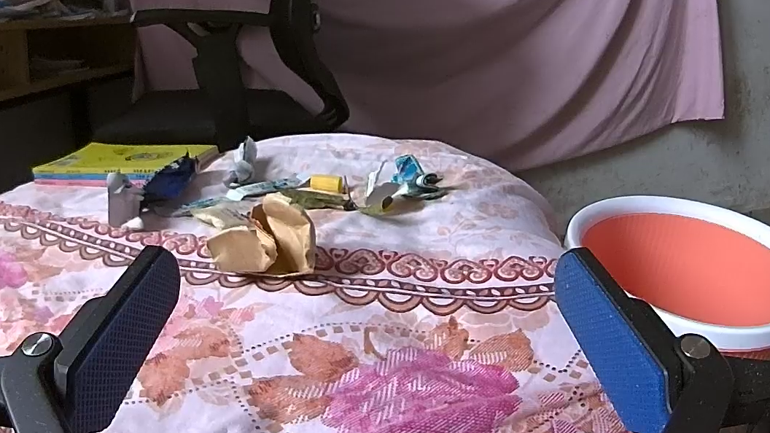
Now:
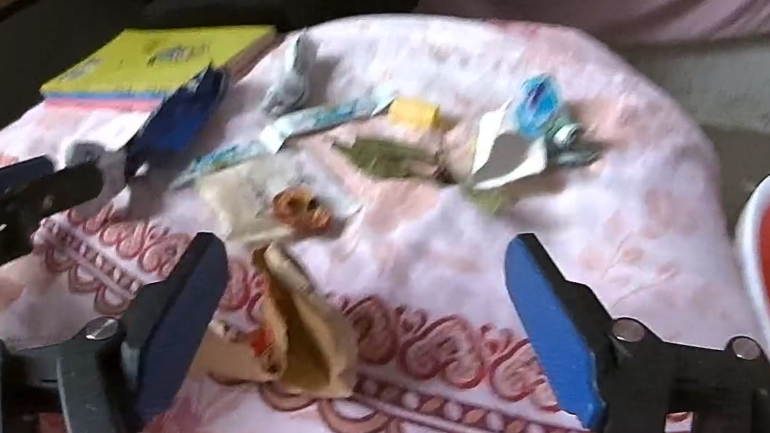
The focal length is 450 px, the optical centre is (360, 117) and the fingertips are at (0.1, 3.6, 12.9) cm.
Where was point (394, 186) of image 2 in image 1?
[318, 211]
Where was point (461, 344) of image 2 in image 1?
[369, 258]
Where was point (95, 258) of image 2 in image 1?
[123, 248]
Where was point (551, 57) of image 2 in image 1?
[415, 150]
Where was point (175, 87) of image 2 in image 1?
[159, 168]
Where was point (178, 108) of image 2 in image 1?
[166, 178]
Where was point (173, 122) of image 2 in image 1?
[165, 185]
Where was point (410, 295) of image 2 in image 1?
[336, 245]
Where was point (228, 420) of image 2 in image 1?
[240, 300]
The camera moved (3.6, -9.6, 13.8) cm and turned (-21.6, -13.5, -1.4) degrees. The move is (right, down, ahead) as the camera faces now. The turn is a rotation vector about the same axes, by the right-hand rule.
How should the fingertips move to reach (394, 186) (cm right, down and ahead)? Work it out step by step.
Match in image 1: (318, 211)
Lens distortion: small
Without the rotation = (318, 211) rotated by (21.6, 13.5, 1.4) degrees = (426, 39)
Parallax in y = 39 - 186 = -147 px
Pixels from centre = 39 - 117 = -78 px
Depth = (focal length * move down - pixels from centre * move ahead) / parallax = (450 * (-9.6) - (-78) * 13.8) / (-147) = (-4320 - (-1076.4)) / (-147) = -3243.6 / (-147) = 22.1 cm
Right of the camera = (x - centre x) * depth / focal length = (394 - 360) * 22.1 / 450 = 1.7 cm
Down from the camera = (y - centre y) * depth / focal length = (186 - 117) * 22.1 / 450 = 3.4 cm
Offset = (right, down, depth) - fingertips = (1.7, 3.4, 22.1) - (0.1, 3.6, 12.9) = (1.6, -0.2, 9.2) cm
Between the fingers? no
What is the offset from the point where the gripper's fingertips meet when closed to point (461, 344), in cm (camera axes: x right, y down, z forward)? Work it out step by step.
Match in image 1: (369, 258)
Lens distortion: large, but it has little effect on this depth
Without the rotation = (369, 258) rotated by (21.6, 13.5, 1.4) degrees = (475, 86)
Parallax in y = 86 - 344 = -258 px
Pixels from centre = 86 - 117 = -31 px
Depth = (focal length * move down - pixels from centre * move ahead) / parallax = (450 * (-9.6) - (-31) * 13.8) / (-258) = (-4320 - (-427.8)) / (-258) = -3892.2 / (-258) = 15.1 cm
Right of the camera ~ 3.8 cm
Down from the camera ~ 8.5 cm
Offset = (right, down, depth) - fingertips = (3.8, 8.5, 15.1) - (0.1, 3.6, 12.9) = (3.7, 4.9, 2.2) cm
Between the fingers? no
